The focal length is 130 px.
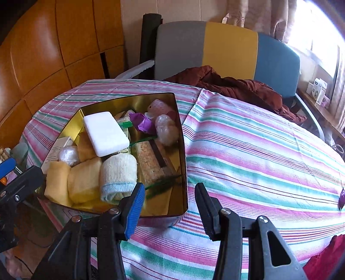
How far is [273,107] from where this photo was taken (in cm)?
41.4

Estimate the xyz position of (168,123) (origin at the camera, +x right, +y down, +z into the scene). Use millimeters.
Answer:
(-2, -53, 249)

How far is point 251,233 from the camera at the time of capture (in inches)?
2.40

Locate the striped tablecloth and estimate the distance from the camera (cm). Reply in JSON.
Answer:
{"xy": [248, 151], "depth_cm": 24.9}

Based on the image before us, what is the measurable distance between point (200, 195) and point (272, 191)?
7.68 inches

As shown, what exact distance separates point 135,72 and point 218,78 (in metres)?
0.530

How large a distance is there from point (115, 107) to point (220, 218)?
1.148 ft

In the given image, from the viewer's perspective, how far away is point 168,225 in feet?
0.517

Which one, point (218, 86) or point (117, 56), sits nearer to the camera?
point (218, 86)

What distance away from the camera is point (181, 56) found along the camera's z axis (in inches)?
30.87

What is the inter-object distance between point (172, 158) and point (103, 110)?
245 millimetres

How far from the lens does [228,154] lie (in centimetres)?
24.3

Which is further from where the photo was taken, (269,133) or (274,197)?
(269,133)

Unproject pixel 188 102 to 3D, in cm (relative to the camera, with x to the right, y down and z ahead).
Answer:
(5.6, -14.1, 36.9)

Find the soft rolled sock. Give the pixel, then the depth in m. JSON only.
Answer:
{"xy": [118, 174], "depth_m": 0.163}

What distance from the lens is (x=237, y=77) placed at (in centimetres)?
72.5

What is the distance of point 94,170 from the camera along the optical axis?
0.573 ft

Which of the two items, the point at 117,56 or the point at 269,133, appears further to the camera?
the point at 117,56

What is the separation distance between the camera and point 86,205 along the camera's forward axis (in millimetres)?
172
